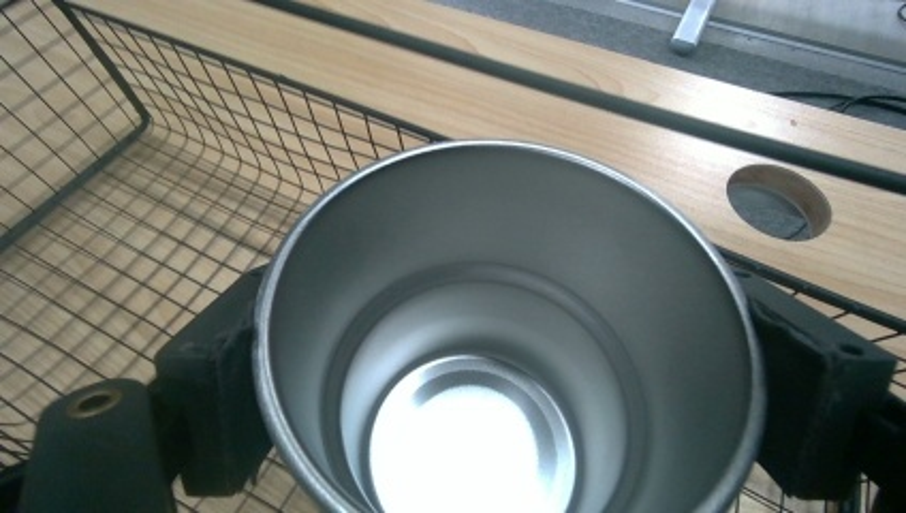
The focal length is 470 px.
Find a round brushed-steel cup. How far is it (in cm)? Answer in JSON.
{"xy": [507, 368], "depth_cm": 12.7}
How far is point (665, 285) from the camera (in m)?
0.09
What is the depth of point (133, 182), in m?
0.25
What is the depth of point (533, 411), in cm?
12.2
